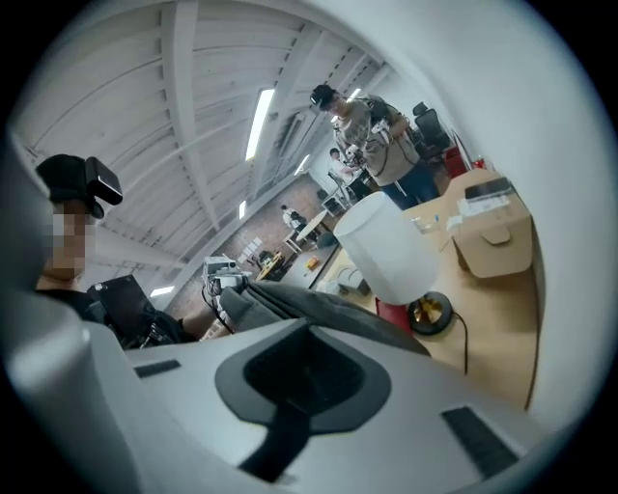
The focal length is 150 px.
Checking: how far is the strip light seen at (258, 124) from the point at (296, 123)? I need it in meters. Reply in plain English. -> Straight-line distance, the strip light seen at (258, 124) to the point at (296, 123): 2.2 meters.
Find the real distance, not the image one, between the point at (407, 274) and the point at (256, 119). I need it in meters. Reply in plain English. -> Straight-line distance, the point at (407, 274) to the point at (256, 119): 2.4 meters.
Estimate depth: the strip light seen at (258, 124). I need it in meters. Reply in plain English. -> Relative to the camera, the strip light seen at (258, 124) sits at a depth of 1.7 meters.
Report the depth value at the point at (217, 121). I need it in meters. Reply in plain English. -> The z-distance from the camera to the point at (217, 121) is 1.6 meters.
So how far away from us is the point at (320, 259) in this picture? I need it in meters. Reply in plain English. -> From where the picture was taken, the point at (320, 259) is about 1.4 meters away.
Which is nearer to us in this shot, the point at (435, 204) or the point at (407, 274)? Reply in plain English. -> Comparing how far the point at (435, 204) and the point at (407, 274) are from the camera, the nearer is the point at (407, 274).
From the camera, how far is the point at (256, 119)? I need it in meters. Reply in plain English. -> The estimated depth of the point at (256, 119) from the camera is 1.5 meters.
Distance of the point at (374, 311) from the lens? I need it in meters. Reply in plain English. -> By my estimate, the point at (374, 311) is 0.5 meters from the camera.
